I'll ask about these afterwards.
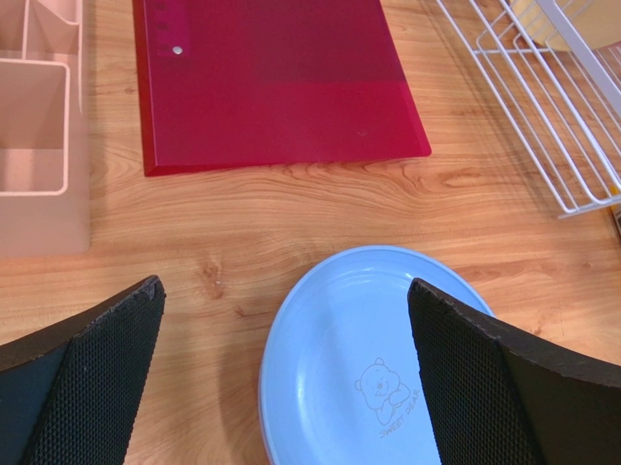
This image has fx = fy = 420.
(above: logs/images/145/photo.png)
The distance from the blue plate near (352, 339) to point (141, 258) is 0.159 metres.
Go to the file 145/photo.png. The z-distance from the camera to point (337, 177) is 0.372 metres.
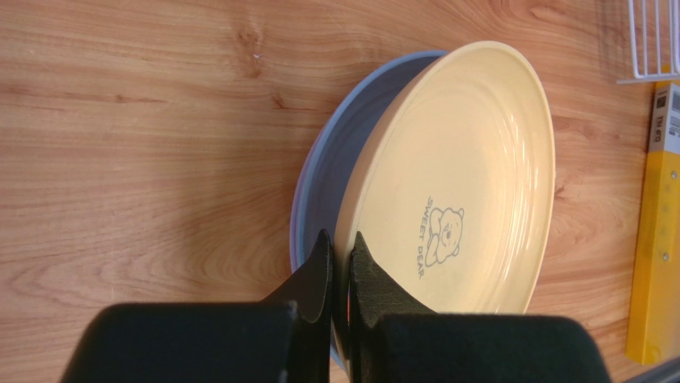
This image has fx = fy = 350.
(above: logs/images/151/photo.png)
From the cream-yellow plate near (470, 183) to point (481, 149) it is 0.020 metres.
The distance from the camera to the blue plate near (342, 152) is 0.171 metres.
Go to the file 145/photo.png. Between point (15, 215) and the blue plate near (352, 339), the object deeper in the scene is the blue plate near (352, 339).
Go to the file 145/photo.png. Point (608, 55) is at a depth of 0.598 metres.
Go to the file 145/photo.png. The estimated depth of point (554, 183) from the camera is 0.461 metres.
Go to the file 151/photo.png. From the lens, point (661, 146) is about 0.355 metres away.
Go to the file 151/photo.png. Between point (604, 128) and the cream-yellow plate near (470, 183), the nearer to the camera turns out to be the cream-yellow plate near (470, 183).
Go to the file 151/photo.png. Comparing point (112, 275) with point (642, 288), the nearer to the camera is point (112, 275).
